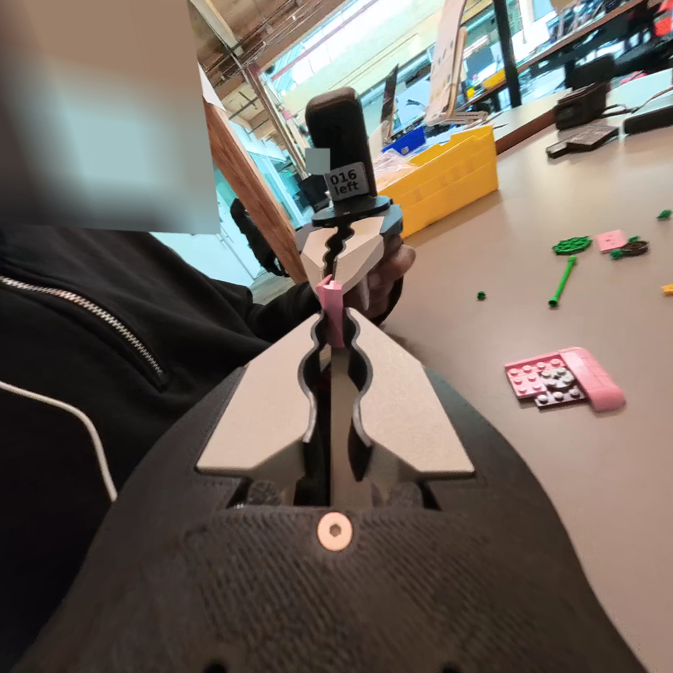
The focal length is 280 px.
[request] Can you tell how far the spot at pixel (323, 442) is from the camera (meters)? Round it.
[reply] 0.24m.
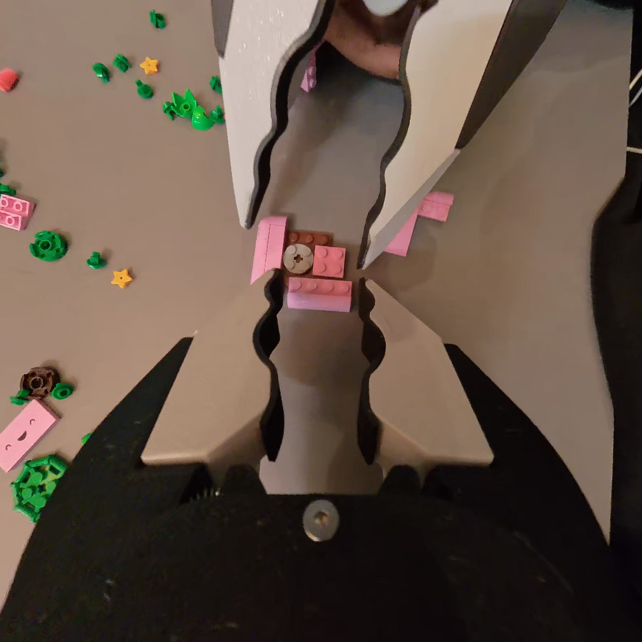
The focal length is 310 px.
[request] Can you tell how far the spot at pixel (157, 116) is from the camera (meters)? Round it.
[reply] 0.18m.
